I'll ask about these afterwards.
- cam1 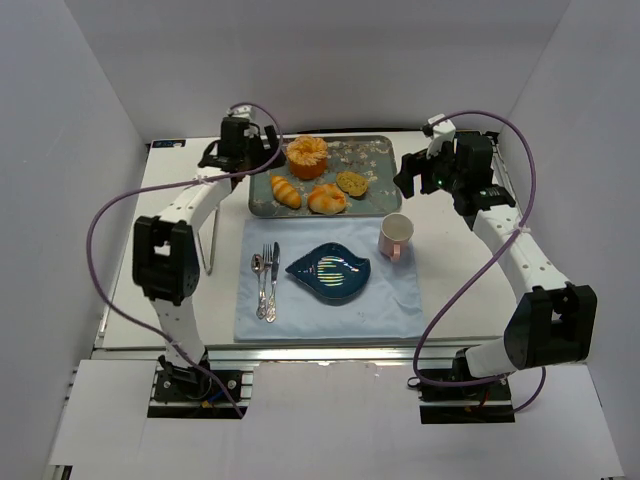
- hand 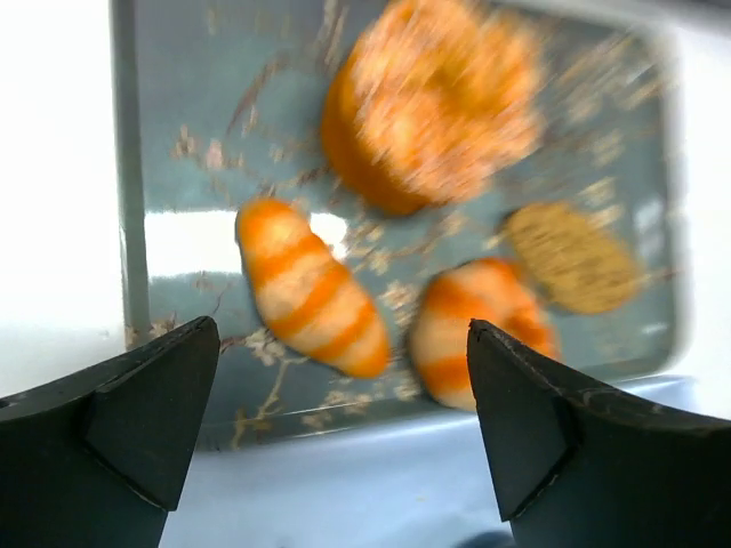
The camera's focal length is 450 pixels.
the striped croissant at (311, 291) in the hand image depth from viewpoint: 255 millimetres
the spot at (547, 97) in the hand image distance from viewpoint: 365 millimetres
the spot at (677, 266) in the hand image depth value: 419 millimetres
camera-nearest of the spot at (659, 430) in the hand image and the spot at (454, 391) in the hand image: the spot at (659, 430) in the hand image
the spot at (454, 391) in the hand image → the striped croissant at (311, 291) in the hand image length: 110 millimetres
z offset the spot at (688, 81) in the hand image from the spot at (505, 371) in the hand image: 324 millimetres
